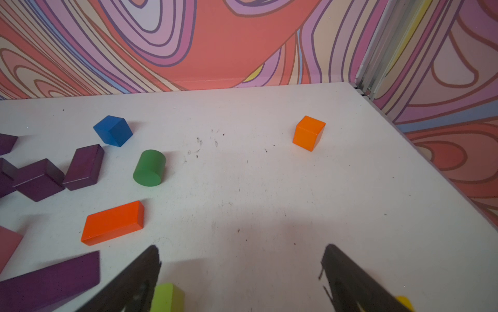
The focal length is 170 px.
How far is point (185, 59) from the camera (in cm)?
37.5
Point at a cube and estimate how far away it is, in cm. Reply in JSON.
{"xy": [113, 130], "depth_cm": 24.9}
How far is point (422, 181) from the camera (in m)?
0.21
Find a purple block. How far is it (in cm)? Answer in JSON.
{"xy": [82, 176], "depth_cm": 21.2}
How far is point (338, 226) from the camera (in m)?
0.18
